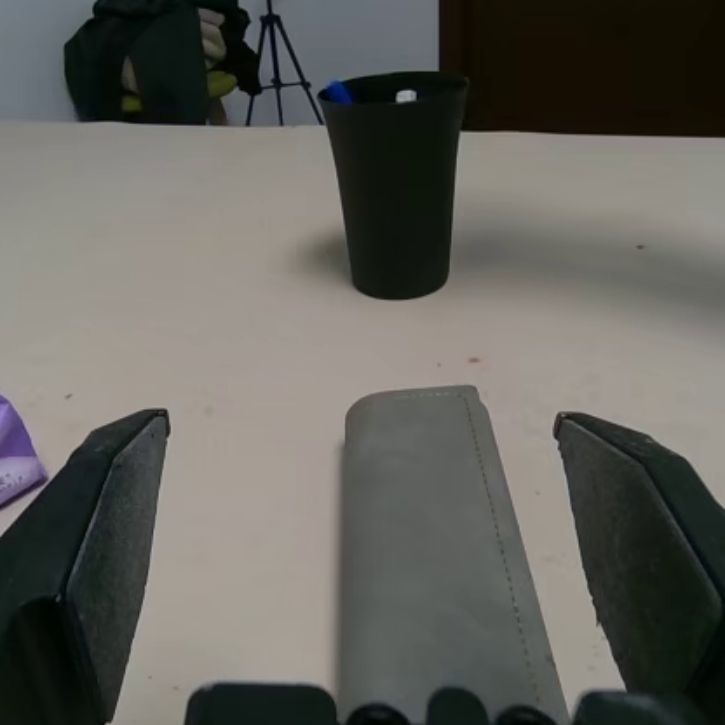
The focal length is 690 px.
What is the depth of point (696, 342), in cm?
32.2
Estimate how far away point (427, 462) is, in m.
0.24
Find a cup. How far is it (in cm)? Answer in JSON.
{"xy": [394, 150], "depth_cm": 34.6}
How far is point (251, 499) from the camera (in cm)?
27.2
